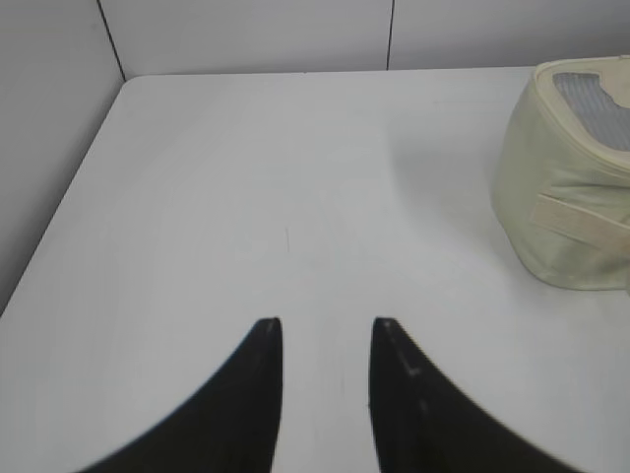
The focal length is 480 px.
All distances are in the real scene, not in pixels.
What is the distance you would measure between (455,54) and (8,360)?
649 mm

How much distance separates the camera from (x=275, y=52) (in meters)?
0.68

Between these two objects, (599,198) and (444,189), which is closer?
(599,198)

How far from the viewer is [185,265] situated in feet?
1.49

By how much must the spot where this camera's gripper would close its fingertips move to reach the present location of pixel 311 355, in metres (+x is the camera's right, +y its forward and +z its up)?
(-0.006, 0.268, -0.072)

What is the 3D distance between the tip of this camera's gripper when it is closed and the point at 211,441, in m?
0.06

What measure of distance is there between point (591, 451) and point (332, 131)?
0.41m

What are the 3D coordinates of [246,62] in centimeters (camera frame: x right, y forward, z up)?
(-9.8, 69.4, 22.5)

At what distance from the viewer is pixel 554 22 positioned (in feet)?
2.20

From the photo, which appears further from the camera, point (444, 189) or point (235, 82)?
point (235, 82)

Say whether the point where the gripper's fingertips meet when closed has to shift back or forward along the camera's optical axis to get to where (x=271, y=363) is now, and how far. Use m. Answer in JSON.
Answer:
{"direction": "back", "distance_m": 0.024}

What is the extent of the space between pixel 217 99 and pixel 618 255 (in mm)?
496

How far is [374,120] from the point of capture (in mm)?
607

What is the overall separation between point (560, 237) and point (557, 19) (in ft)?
1.43

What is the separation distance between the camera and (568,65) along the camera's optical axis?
41.0cm

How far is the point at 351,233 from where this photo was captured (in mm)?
477

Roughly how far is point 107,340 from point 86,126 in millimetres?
318

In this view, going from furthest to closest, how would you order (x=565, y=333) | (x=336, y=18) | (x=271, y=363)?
(x=336, y=18) → (x=565, y=333) → (x=271, y=363)

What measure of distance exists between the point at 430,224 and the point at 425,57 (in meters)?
0.33

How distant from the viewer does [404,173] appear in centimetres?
53.6

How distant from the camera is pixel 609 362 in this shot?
14.87 inches

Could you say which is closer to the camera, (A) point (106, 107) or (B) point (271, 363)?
(B) point (271, 363)

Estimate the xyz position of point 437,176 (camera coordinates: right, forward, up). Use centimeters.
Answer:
(13.4, 53.2, 4.8)

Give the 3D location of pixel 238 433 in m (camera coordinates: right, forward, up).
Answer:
(-0.011, 0.071, -0.031)

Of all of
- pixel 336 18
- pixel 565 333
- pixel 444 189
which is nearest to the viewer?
pixel 565 333

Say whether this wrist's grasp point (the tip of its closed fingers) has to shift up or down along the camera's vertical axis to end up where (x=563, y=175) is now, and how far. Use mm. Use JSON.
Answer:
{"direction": "up", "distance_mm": 67}

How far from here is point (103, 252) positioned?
0.47 m
